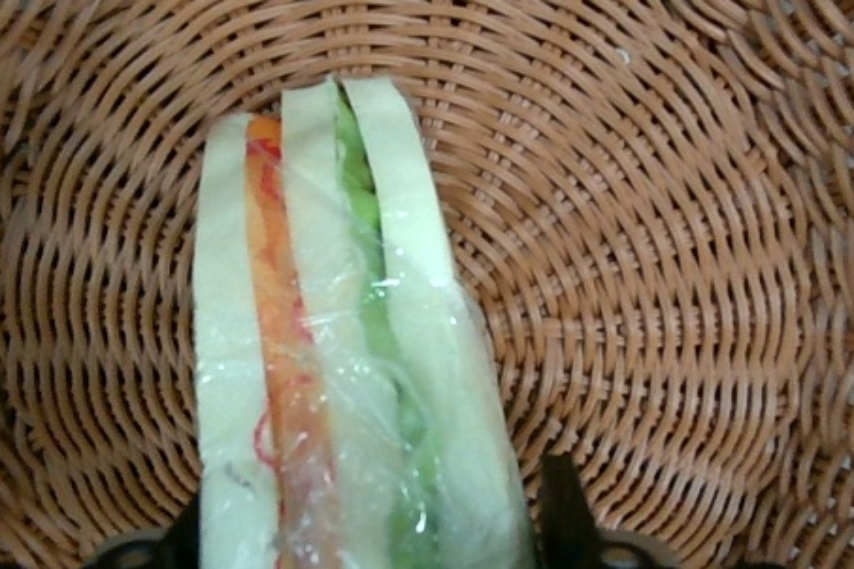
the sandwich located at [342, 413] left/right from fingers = left by 7 millimetres
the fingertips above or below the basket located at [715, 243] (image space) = below
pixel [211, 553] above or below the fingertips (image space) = below
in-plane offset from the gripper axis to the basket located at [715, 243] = right by 79 millimetres, up by 50 millimetres
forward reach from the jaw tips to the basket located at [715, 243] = 32 millimetres
